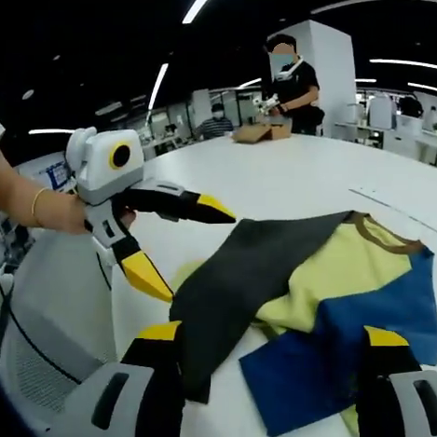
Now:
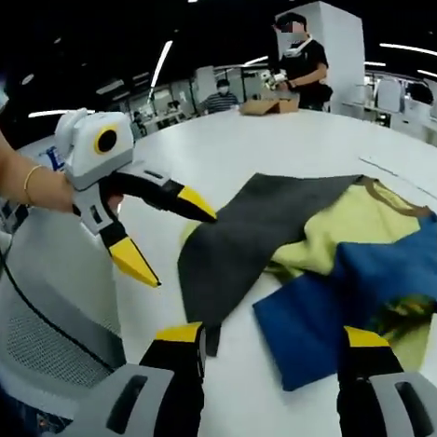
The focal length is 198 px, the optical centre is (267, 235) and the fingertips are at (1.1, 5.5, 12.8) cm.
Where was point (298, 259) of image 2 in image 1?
[281, 317]
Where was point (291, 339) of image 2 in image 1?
[276, 392]
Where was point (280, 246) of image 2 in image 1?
[265, 302]
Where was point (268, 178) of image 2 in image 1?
[255, 224]
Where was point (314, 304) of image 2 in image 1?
[297, 360]
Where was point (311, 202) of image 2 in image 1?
[298, 249]
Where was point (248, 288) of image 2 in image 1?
[235, 343]
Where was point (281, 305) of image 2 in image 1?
[267, 360]
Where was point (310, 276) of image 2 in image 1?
[293, 333]
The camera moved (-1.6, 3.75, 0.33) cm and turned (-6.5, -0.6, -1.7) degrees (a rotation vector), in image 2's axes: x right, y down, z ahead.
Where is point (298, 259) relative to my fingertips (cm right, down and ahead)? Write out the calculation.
In image 1: (281, 317)
Lens distortion: too large to triangulate
Depth ≈ 18.4 cm
Right of the camera = (x - centre x) × depth / focal length = (298 - 267) × 18.4 / 198 = 2.9 cm
Down from the camera = (y - centre y) × depth / focal length = (259 - 235) × 18.4 / 198 = 2.2 cm
Offset = (right, down, depth) - fingertips = (2.9, 2.2, 18.4) - (1.1, 5.5, 12.8) = (1.8, -3.3, 5.6) cm
Is that point where the fingertips would close? no
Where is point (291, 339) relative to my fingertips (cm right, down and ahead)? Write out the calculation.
In image 1: (276, 392)
Lens distortion: too large to triangulate
Depth ≈ 14.4 cm
Right of the camera ≈ 1.9 cm
Down from the camera ≈ 8.4 cm
Offset = (right, down, depth) - fingertips = (1.9, 8.4, 14.4) - (1.1, 5.5, 12.8) = (0.8, 2.9, 1.6) cm
Is that point where the fingertips would close? no
